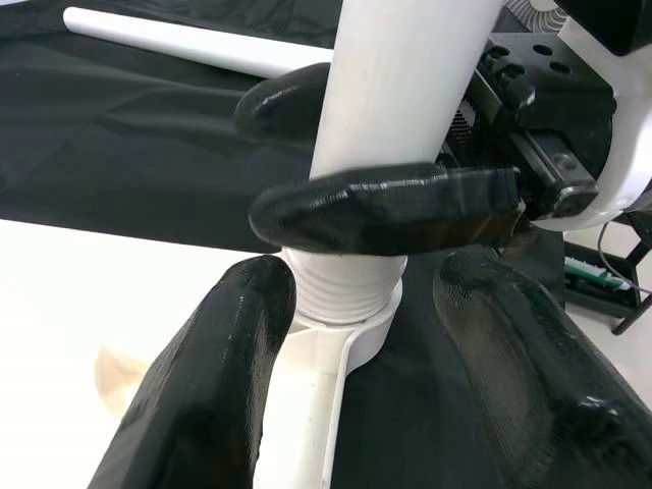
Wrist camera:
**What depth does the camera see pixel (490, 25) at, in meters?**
approx. 0.101 m

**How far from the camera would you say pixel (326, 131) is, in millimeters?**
approx. 120 mm

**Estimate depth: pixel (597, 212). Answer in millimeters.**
approx. 131 mm

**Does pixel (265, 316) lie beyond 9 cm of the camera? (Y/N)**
N

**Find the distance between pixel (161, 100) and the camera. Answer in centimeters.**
approx. 36.6 cm

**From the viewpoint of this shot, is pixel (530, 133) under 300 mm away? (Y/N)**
Y

